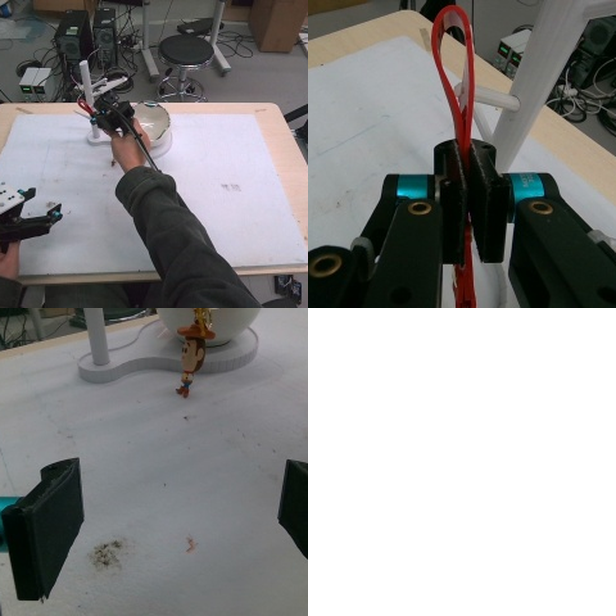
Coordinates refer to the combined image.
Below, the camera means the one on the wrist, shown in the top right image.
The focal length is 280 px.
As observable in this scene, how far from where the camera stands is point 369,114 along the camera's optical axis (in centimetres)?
31.0

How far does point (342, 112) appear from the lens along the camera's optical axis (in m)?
0.306

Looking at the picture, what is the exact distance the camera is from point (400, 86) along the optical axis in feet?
1.132

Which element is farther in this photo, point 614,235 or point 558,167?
point 558,167

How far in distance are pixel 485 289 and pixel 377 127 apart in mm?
192

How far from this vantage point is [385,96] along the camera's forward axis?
330mm

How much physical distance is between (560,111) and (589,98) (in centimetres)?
19.0

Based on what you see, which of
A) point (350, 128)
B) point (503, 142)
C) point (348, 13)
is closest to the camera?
point (503, 142)

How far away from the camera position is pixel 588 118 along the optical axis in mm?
1316

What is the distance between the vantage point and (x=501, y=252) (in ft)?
0.277

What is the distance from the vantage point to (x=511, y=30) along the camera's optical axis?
167.9cm

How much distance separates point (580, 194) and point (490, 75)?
0.678ft

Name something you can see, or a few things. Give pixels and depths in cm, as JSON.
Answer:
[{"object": "short white peg", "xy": [487, 98], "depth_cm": 12.2}]

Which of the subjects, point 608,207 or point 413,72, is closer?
point 608,207

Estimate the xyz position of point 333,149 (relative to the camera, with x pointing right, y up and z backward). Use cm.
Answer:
(-13.3, 0.5, -27.5)

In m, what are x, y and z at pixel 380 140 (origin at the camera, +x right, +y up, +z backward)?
(-0.087, 0.014, -0.291)

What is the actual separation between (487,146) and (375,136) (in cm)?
21.1

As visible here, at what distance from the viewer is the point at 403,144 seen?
0.293 meters
